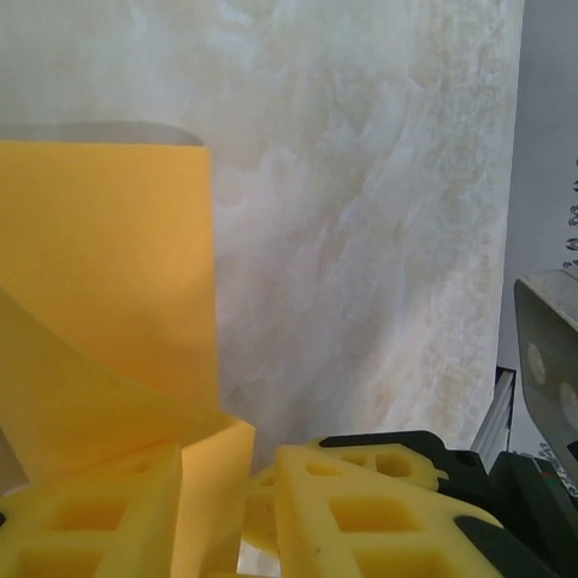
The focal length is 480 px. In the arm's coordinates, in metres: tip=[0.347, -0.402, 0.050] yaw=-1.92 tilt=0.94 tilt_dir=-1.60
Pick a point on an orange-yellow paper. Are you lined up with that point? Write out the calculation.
Orange-yellow paper: at (53, 259)
Going straight down, the gripper lands at: (189, 448)
Offset right in the image ≈ -0.018 m
Offset up in the image ≈ 0.040 m
Image right, in the arm's axes = (cos(yaw), sin(yaw)) = (cos(-1.92), sin(-1.92)) = (-0.342, -0.940)
Image up, in the arm's axes = (-sin(yaw), cos(yaw)) = (0.940, -0.342)
Move = offset right * image right + offset up * image up = -0.018 * (-0.342, -0.940) + 0.040 * (0.940, -0.342) = (0.044, 0.003) m
Target = tip + move = (0.347, -0.402) + (0.044, 0.003) = (0.391, -0.399) m
Length of the move = sqrt(0.044^2 + 0.003^2) = 0.044 m
Lined up (within 0.02 m)? 0.044 >= 0.02, so no
